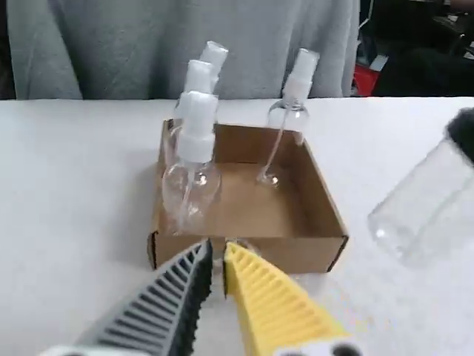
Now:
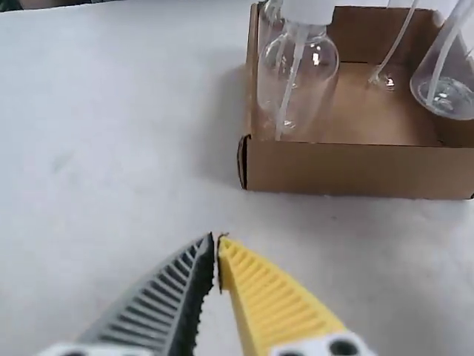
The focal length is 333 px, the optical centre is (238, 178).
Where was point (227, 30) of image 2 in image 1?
[142, 131]
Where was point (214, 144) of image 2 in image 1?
[128, 235]
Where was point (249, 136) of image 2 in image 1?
[156, 232]
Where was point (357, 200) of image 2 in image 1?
hidden
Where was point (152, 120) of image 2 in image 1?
[69, 214]
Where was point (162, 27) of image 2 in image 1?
[83, 126]
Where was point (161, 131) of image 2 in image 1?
[78, 225]
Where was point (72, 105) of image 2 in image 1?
out of view
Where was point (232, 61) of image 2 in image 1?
[146, 159]
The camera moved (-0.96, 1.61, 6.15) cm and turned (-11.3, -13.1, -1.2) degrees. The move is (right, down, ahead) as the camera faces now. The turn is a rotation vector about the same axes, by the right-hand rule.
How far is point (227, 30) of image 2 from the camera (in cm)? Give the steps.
Match in image 1: (142, 131)
Lens distortion: small
Without the rotation = (142, 131) rotated by (11.3, 13.1, 1.2) degrees = (220, 63)
Parallax in y = 63 − 30 = 33 px
Pixels from centre = 63 − 178 = -115 px
Depth = (focal length × move down − pixels from centre × move ahead) ÷ parallax = (333 × 1.61 − (-115) × 6.15) ÷ 33 = (536.13 − (-707.25)) ÷ 33 = 1243.38 ÷ 33 = 37.7 cm
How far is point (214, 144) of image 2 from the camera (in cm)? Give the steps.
Match in image 1: (128, 235)
Lens distortion: small
Without the rotation = (128, 235) rotated by (11.3, 13.1, 1.2) degrees = (208, 166)
Parallax in y = 166 − 144 = 22 px
Pixels from centre = 166 − 178 = -12 px
Depth = (focal length × move down − pixels from centre × move ahead) ÷ parallax = (333 × 1.61 − (-12) × 6.15) ÷ 22 = (536.13 − (-73.8)) ÷ 22 = 609.93 ÷ 22 = 27.7 cm
